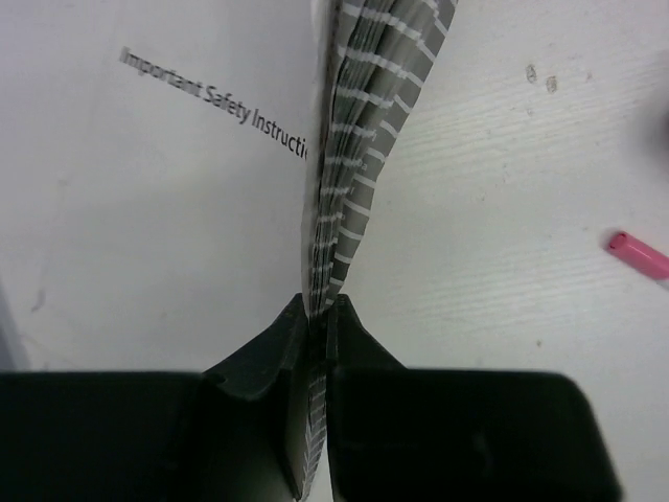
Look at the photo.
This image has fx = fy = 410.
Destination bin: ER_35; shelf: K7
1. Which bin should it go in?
It should go in bin ER_35.
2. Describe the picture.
Black gripper jaws pinch a white printed sheet or booklet with a dark striped part, above a pale surface with a small pink cylinder on it.
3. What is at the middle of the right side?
It is a small pink cylindrical object, like a cap or short tube.
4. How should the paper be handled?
Grip it lightly and move it slowly so it doesn't crease or tear.
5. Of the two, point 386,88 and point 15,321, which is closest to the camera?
Point 386,88
